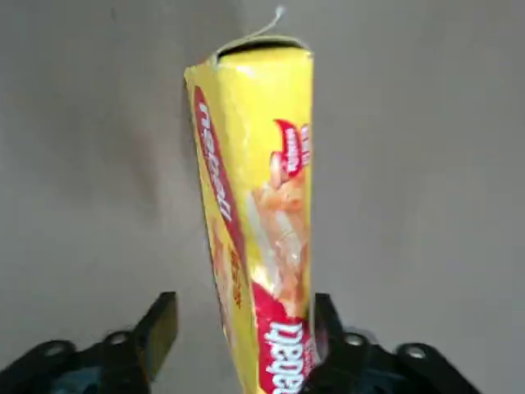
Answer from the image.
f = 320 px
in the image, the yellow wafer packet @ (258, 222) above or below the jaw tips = above
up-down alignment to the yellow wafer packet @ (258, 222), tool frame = up by 4.8 cm
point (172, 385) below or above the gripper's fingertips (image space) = below
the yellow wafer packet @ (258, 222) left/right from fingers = right by 0.7 cm
